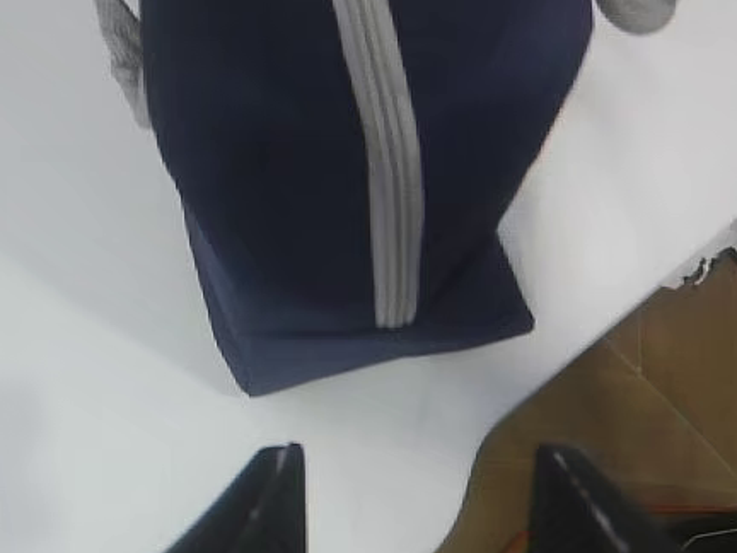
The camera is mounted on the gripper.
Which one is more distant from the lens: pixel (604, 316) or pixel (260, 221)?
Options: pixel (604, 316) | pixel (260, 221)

pixel (604, 316)

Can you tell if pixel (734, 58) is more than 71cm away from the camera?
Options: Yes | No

No

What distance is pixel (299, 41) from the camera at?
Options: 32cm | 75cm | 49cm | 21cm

21cm

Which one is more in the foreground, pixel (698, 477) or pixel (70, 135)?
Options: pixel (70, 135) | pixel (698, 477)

pixel (70, 135)

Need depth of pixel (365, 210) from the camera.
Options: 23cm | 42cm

23cm

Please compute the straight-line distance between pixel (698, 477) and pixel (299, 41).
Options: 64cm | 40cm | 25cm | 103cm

103cm

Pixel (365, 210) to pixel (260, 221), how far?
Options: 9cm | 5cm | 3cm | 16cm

3cm

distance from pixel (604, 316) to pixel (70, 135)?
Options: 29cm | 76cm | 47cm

29cm

